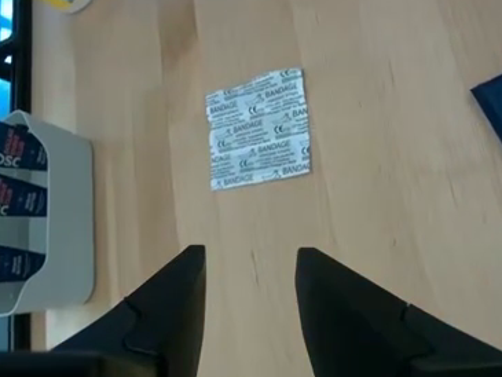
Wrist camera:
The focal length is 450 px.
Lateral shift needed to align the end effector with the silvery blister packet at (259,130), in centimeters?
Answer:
The lateral shift required before the jaws line up with the silvery blister packet at (259,130) is 2.8 centimeters to the right.
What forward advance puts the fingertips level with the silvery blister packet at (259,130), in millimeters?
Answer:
The forward distance from the fingertips along the approach axis to the silvery blister packet at (259,130) is 244 millimeters.
